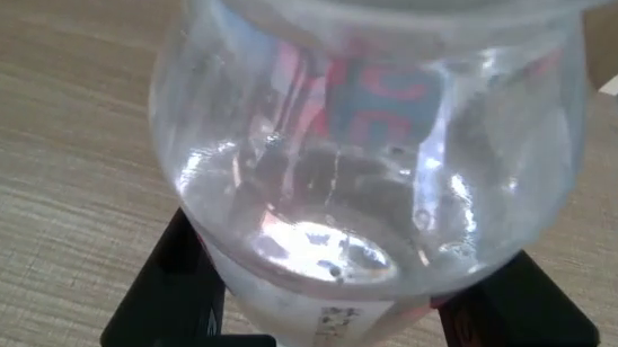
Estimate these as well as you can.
In this picture, how far from the camera is the point at (118, 125), in centimetres? Roughly is fine.
21

In this picture, how far from the camera is the point at (45, 189), in centimetres? Roughly is fine.
19

In this picture, how far from the camera is the point at (127, 36), in centimetres? Roughly is fine.
25

